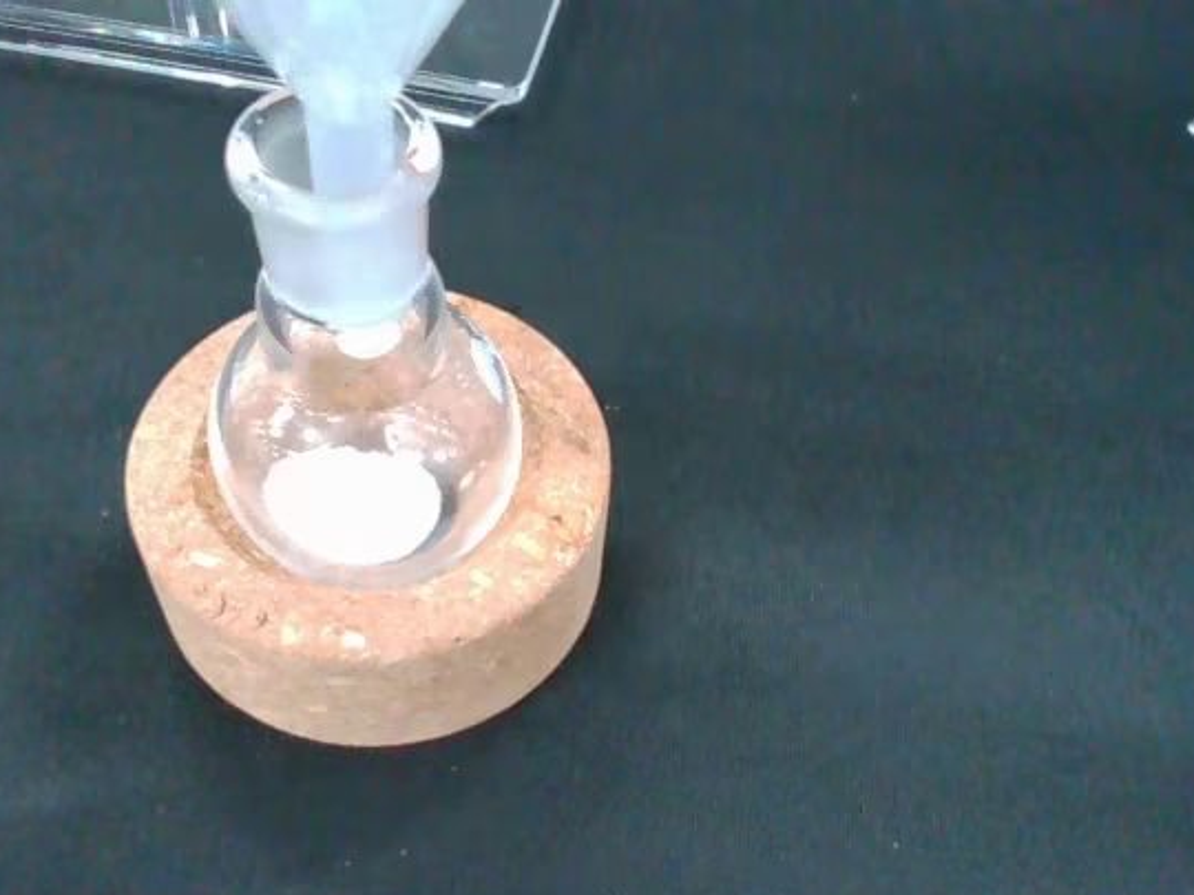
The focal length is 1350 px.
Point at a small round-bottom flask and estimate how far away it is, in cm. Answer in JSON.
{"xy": [361, 420], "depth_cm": 20.2}
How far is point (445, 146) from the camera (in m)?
0.314
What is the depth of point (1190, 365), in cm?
27.9
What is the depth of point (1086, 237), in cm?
30.1
